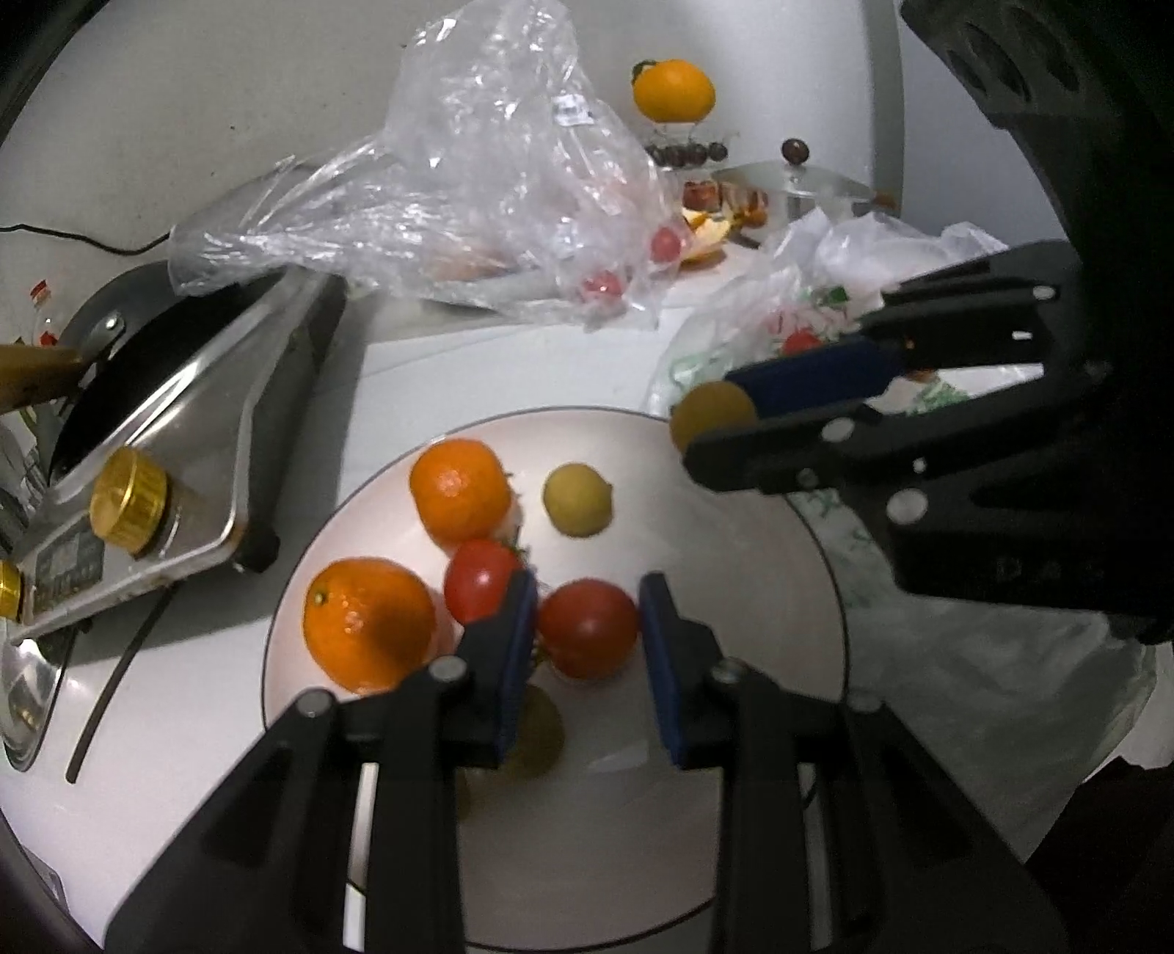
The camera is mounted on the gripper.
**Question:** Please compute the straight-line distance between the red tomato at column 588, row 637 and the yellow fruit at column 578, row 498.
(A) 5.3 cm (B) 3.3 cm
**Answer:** (A)

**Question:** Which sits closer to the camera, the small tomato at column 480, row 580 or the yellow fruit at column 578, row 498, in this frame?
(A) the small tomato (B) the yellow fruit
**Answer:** (A)

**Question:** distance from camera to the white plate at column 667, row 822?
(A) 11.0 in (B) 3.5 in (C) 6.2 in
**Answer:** (B)

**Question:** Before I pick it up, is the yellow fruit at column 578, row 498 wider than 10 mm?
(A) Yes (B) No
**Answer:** (A)

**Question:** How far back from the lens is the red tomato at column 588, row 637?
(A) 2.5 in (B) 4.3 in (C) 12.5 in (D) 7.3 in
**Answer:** (B)

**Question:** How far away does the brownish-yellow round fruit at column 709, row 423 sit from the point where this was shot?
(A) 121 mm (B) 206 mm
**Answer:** (A)

